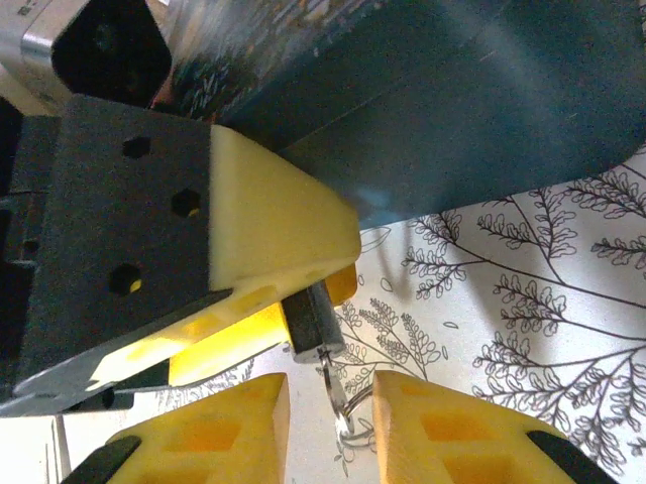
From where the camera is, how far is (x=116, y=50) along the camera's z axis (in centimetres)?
12.5

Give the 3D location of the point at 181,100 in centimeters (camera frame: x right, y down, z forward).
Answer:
(-4.4, -4.3, 11.9)

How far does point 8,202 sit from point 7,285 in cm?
1.8

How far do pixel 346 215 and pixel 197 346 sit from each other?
0.176ft

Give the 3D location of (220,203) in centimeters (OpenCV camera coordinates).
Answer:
(-2.0, -0.7, 7.4)

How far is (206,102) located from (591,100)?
82 millimetres

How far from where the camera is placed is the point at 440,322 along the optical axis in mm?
117

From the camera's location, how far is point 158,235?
7.1cm

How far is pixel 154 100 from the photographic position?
0.149 metres

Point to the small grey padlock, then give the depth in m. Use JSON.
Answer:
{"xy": [311, 321], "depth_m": 0.090}

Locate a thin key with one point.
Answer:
[331,383]

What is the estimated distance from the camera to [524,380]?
9.5cm

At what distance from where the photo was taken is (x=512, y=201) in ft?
0.357

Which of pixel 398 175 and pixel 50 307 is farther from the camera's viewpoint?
pixel 398 175

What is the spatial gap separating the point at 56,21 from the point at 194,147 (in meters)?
0.067

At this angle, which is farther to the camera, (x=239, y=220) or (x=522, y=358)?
(x=522, y=358)

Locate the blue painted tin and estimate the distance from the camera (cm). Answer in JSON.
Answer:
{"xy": [454, 111], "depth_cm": 7.2}

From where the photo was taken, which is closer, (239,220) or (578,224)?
(239,220)

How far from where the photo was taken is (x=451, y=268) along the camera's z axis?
119mm

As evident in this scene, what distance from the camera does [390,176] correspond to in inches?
3.95
